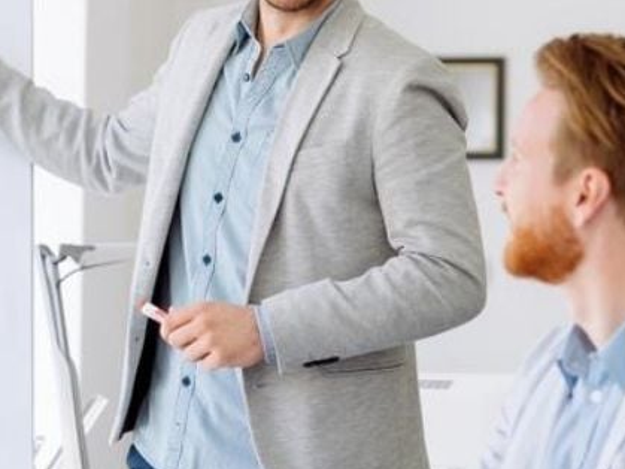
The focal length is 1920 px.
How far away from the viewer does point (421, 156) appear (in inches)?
95.2

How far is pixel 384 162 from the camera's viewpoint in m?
2.41

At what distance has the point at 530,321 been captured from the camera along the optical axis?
5246 millimetres

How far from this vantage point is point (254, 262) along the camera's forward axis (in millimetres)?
2419

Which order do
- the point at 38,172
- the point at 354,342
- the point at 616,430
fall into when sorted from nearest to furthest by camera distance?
the point at 616,430
the point at 354,342
the point at 38,172

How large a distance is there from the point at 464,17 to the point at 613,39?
134 inches

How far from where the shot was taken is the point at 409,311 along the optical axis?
2.35 meters

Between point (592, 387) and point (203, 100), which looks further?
point (203, 100)

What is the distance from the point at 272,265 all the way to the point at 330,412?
0.66 feet

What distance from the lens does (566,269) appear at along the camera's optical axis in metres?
1.91

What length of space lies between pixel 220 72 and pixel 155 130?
5.2 inches

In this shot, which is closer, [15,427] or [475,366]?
[15,427]

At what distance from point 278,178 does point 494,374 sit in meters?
2.80

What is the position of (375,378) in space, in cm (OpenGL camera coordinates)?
(8, -18, -244)

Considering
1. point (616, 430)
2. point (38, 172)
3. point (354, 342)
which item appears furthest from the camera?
point (38, 172)

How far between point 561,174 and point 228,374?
2.23 ft

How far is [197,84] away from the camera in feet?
8.29

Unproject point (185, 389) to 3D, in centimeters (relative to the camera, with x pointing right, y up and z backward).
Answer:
(-16, -20, -247)

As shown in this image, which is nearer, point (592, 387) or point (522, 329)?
point (592, 387)

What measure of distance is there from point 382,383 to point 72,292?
2305 millimetres

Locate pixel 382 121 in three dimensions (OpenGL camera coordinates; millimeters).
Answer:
(88, 142, -2418)

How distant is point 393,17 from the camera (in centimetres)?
535

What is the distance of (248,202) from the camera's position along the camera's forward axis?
2.46m
